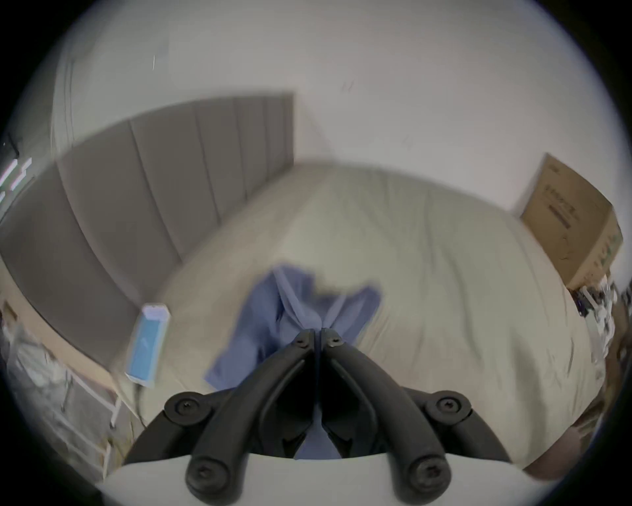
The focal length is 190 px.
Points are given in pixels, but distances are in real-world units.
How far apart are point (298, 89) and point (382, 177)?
64.0 centimetres

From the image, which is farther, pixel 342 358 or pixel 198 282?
pixel 198 282

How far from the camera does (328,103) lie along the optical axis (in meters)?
0.741

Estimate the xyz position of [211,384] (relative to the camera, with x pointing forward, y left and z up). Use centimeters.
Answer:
(21.5, 16.4, -20.5)

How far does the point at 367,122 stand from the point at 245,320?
3.183 feet

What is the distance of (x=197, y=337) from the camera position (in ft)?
0.903

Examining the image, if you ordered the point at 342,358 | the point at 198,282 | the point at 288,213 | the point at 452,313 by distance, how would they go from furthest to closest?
1. the point at 288,213
2. the point at 198,282
3. the point at 452,313
4. the point at 342,358

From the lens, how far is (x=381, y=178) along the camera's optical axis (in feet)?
2.791

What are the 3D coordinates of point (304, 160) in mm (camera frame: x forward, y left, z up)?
(986, 69, 531)

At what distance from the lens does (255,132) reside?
1.754 feet

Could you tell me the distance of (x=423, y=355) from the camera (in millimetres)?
259

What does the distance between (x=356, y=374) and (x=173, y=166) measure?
0.461 m

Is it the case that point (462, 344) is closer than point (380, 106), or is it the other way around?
point (462, 344)

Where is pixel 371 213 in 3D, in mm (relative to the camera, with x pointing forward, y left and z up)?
(586, -180, 131)

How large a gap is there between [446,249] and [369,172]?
62.9 cm

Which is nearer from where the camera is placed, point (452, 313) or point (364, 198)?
point (452, 313)

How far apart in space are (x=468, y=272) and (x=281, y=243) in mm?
509

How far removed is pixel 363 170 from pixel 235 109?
714 millimetres

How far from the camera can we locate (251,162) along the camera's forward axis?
573 mm

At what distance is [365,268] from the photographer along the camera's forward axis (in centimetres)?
40.8

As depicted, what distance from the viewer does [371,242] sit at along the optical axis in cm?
47.6

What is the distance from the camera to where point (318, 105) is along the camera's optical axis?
76.0 centimetres

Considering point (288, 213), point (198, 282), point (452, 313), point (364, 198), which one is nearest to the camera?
point (452, 313)
